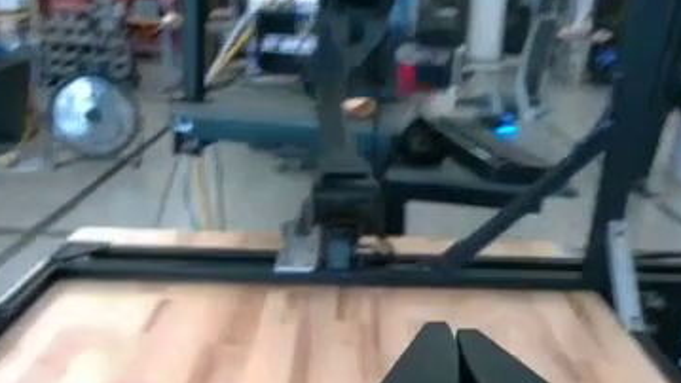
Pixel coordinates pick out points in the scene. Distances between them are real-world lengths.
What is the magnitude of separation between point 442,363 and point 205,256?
2.246 ft

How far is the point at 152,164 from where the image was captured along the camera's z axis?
3.260 meters

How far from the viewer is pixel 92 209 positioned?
2759 mm

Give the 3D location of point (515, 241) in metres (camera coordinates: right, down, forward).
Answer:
(0.228, 0.066, 0.783)

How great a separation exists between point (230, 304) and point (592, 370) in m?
0.368

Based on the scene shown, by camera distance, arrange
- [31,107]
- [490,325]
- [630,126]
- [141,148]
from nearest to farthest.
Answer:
[490,325] < [630,126] < [141,148] < [31,107]

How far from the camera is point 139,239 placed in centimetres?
77.5

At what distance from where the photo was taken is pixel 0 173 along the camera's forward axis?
10.385 ft

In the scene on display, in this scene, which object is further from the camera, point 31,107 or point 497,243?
point 31,107

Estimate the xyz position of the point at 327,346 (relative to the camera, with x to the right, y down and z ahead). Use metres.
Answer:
(-0.012, 0.148, 0.580)

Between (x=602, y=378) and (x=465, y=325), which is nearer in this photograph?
(x=602, y=378)

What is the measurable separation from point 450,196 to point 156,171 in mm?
2513

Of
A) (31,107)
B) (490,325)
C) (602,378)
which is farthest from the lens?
(31,107)

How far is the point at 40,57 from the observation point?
12.487ft

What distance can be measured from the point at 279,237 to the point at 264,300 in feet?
0.459

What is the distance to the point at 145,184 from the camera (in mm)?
3000

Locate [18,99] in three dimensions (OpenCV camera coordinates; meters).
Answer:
(-1.787, -0.502, 3.674)

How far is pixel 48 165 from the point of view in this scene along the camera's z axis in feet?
10.670

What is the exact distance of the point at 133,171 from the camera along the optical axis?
315.3cm

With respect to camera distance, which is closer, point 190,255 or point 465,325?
point 465,325

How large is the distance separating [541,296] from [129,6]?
3.644m

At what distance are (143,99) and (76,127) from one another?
0.523 meters

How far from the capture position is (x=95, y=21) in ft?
12.358
